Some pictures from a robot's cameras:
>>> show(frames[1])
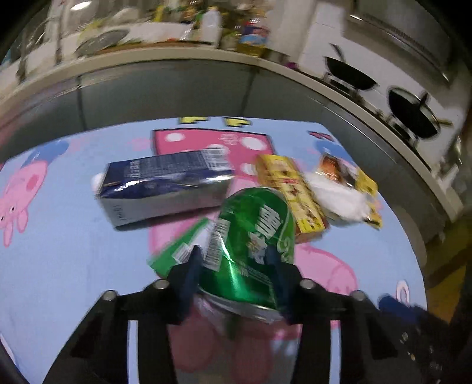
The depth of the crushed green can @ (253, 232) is 11.3 centimetres.
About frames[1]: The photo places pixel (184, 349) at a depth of 10.8 centimetres.
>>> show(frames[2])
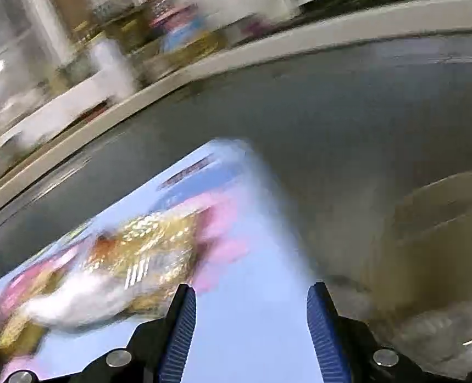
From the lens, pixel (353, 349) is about 7.8 centimetres away.
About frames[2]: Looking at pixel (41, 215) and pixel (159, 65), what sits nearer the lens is pixel (41, 215).
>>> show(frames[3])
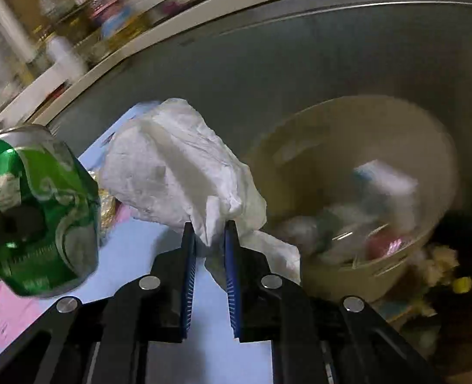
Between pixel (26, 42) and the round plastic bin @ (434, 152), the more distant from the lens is pixel (26, 42).
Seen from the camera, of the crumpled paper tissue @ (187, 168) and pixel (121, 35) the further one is pixel (121, 35).
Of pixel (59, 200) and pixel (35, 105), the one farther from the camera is pixel (35, 105).
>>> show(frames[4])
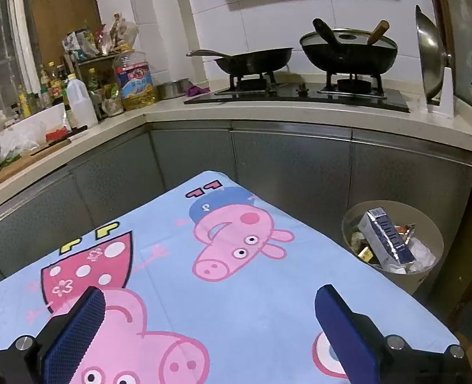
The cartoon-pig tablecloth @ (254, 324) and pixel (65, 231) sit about 74.9 centimetres from each other.
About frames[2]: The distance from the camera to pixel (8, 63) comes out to 129.7 centimetres.
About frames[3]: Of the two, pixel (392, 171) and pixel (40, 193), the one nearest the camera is pixel (40, 193).
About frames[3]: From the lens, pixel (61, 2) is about 83.5 centimetres away.
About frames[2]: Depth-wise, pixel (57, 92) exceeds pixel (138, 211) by 82.1 centimetres.
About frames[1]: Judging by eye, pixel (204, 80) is 60.2 centimetres from the camera.
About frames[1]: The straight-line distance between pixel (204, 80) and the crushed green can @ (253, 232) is 72.0 centimetres.
